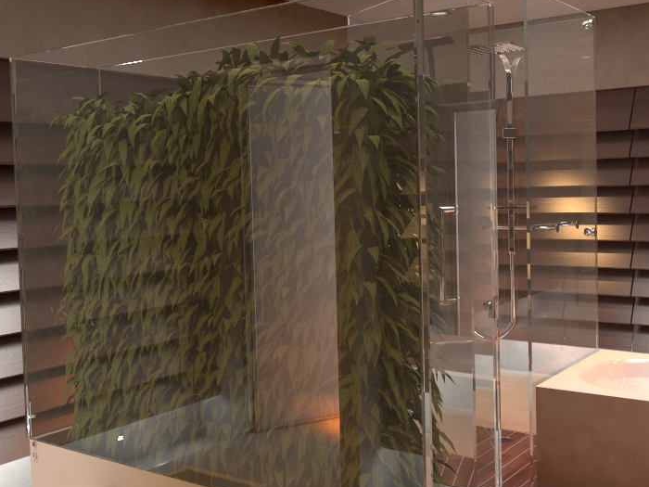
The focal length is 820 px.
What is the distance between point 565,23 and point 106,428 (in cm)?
276

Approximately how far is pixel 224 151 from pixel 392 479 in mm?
867

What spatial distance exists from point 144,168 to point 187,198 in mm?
180

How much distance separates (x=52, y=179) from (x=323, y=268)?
1.02 meters

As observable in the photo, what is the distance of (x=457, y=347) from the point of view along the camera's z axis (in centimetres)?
183

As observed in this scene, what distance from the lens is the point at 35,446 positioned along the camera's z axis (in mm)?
2582

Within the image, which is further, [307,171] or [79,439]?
[79,439]

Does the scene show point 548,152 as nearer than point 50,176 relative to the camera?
No

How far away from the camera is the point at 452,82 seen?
1.80 m

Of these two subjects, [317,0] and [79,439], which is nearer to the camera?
[317,0]

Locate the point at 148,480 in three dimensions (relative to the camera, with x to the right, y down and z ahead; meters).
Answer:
(-0.49, 0.66, 2.28)

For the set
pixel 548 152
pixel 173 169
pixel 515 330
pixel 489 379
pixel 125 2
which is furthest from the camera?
pixel 515 330

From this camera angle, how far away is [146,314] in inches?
88.0

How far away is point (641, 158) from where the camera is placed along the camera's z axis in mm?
5652

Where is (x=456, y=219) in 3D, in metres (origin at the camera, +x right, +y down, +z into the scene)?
(0.29, -0.05, 1.82)

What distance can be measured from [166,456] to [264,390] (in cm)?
42

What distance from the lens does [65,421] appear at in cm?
248

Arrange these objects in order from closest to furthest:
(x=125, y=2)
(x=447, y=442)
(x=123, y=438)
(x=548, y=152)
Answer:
(x=447, y=442) → (x=123, y=438) → (x=548, y=152) → (x=125, y=2)

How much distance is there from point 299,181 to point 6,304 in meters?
2.29

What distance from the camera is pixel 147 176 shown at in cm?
219

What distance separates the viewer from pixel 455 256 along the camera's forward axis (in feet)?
5.97

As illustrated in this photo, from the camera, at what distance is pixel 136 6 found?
4277mm

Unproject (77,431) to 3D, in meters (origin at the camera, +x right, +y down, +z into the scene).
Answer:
(-0.74, 0.56, 2.45)
